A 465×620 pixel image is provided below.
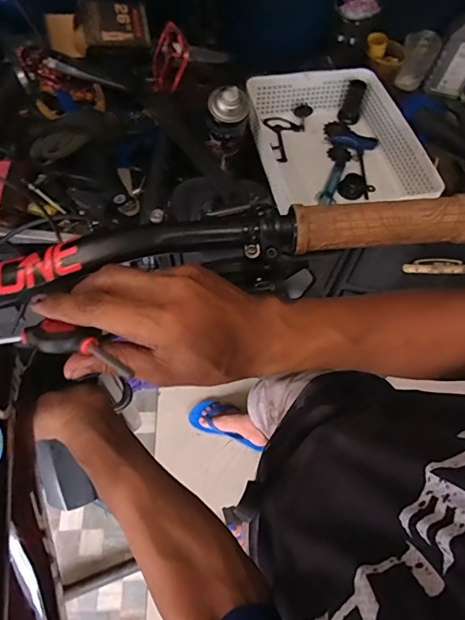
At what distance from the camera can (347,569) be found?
0.273 meters

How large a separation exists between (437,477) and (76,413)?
1.089ft

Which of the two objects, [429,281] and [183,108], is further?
[429,281]

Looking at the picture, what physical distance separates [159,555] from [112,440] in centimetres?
11.3

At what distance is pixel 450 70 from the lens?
0.842m

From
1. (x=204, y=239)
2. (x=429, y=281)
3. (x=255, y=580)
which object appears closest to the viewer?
(x=204, y=239)

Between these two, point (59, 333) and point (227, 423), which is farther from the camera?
point (227, 423)

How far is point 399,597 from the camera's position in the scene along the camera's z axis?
0.225 meters

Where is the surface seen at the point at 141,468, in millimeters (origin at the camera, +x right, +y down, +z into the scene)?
(-90, 156, 438)

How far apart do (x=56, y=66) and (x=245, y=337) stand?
0.678 metres

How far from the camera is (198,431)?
4.631 ft

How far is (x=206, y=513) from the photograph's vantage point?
0.434m

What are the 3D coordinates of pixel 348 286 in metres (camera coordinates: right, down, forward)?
(0.257, -0.053, 0.954)

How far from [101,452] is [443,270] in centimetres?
71.0

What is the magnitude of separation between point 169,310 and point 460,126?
86.0cm

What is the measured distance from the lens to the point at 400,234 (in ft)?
1.007

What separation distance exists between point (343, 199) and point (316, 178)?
0.062 metres

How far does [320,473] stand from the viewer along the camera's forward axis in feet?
1.286

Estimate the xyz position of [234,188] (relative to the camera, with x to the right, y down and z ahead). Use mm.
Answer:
(4, -199, 701)

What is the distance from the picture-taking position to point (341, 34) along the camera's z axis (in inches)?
29.72

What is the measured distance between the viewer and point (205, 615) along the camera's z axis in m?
0.372

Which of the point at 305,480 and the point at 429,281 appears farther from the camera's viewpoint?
the point at 429,281

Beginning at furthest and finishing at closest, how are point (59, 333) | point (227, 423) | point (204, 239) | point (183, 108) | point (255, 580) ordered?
point (227, 423), point (183, 108), point (255, 580), point (204, 239), point (59, 333)
